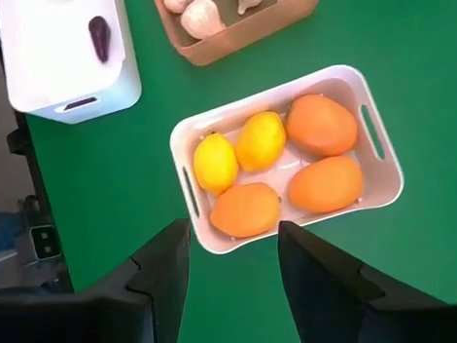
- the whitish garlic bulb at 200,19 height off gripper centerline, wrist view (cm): up 10
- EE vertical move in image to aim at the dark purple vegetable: up
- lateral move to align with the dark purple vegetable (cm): left 14
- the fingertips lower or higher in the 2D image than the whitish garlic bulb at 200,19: lower
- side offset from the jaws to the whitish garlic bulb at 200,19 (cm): left 2
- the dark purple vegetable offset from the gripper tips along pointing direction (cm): 31
